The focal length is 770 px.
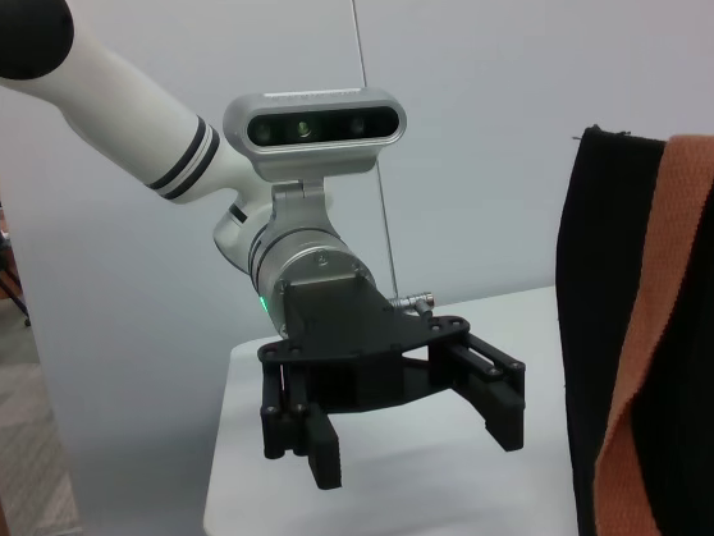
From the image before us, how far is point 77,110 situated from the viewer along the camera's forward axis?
482mm

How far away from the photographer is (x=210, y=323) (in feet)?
2.78

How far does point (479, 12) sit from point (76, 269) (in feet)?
1.65

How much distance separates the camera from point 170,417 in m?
0.86

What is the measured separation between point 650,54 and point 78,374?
70.8 centimetres

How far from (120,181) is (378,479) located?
0.46 meters

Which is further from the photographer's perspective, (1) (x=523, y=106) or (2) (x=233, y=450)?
(1) (x=523, y=106)

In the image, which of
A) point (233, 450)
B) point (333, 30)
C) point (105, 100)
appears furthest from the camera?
point (333, 30)

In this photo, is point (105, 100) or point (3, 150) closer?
point (105, 100)

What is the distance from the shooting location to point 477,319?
0.79 m

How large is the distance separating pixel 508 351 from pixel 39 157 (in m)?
0.51

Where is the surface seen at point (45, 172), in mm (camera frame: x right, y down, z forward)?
(-319, -99, 806)

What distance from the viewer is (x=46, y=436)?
6.417ft

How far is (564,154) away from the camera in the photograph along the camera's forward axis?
85.1 centimetres

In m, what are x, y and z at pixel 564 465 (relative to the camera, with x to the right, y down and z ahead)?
(0.129, 0.122, 0.482)

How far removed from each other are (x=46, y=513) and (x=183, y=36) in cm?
115.0

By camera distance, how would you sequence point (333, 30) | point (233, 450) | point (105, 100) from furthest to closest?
point (333, 30) → point (233, 450) → point (105, 100)

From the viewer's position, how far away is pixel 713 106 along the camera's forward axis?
33.71 inches

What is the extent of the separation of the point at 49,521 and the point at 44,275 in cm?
90.0

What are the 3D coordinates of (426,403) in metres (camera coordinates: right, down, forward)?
(0.054, 0.106, 0.604)

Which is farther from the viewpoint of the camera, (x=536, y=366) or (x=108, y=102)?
(x=536, y=366)

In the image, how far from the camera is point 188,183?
1.816 ft

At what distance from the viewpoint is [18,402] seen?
2237 millimetres
